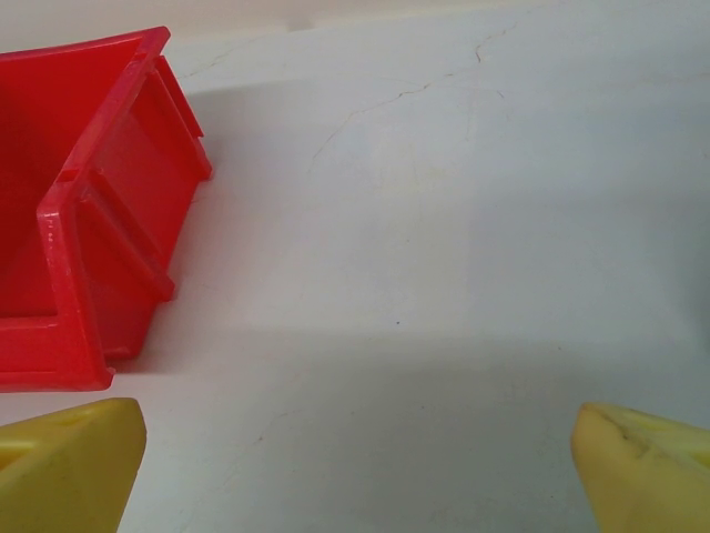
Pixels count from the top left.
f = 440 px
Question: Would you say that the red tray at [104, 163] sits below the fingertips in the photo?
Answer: no

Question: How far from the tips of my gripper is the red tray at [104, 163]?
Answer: 0.149 m

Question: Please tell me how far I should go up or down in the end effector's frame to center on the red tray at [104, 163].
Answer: up by 0.031 m

